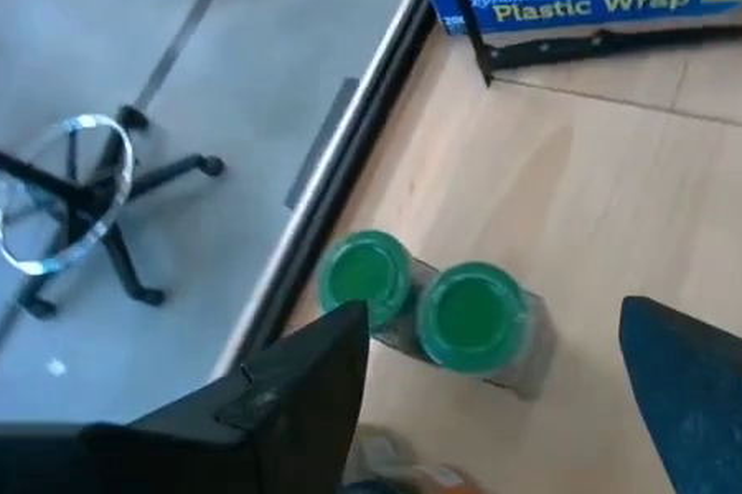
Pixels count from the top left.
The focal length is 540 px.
Q1. Please estimate how far the green lid at 474,308 lies ahead of the gripper tips along its pointing axis. A rough figure will do. Tell me briefly.
A1. About 0.09 metres along the axis.

